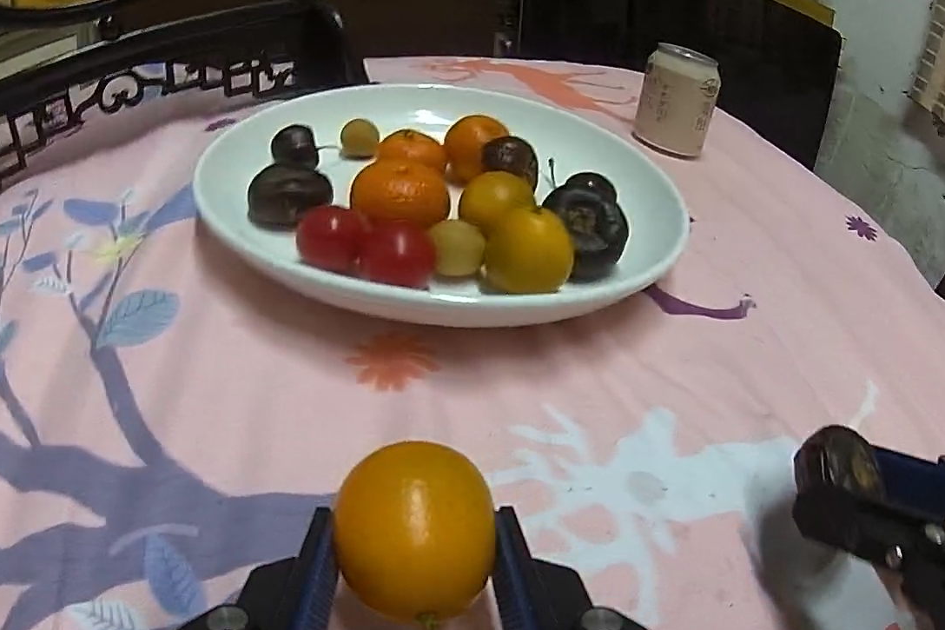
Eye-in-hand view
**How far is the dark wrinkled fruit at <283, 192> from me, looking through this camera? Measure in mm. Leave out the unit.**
233

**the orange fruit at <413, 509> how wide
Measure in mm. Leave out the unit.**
35

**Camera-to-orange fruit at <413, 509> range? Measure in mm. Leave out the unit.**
101

